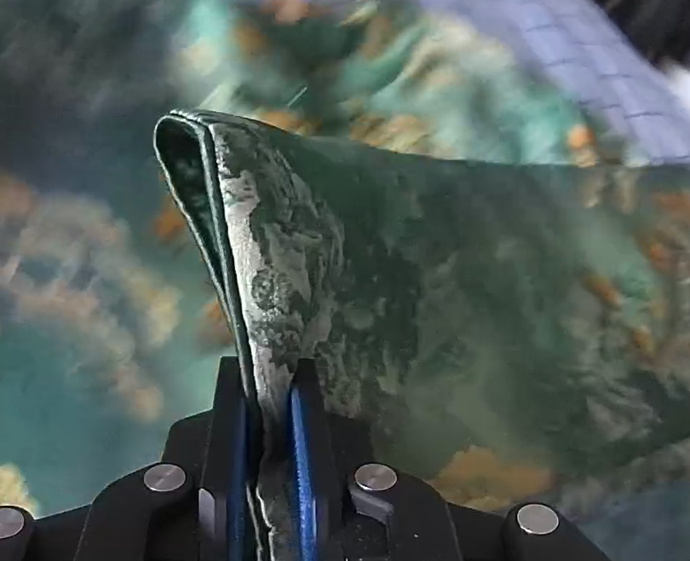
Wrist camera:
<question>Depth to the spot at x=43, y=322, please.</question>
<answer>The spot at x=43, y=322 sits about 15.0 centimetres away.</answer>
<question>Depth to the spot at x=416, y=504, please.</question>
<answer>The spot at x=416, y=504 sits about 7.4 centimetres away.</answer>
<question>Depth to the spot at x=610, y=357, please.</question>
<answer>The spot at x=610, y=357 sits about 23.3 centimetres away.</answer>
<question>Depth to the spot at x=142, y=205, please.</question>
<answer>The spot at x=142, y=205 sits about 18.7 centimetres away.</answer>
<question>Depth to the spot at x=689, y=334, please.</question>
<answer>The spot at x=689, y=334 sits about 27.3 centimetres away.</answer>
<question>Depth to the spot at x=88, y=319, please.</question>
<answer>The spot at x=88, y=319 sits about 15.8 centimetres away.</answer>
